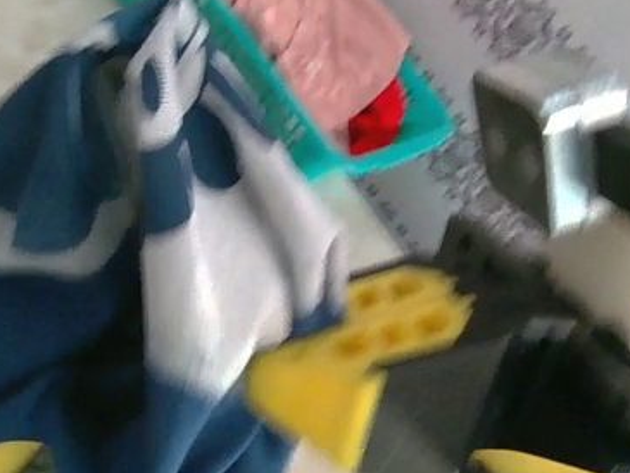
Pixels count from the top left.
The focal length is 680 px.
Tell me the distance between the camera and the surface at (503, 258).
0.221 m
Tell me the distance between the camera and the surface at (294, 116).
0.523 m
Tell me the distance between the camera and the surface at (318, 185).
0.682 m
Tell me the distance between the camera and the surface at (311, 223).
0.178 m
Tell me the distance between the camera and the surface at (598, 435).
0.186 m
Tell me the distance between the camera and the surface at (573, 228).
0.187 m
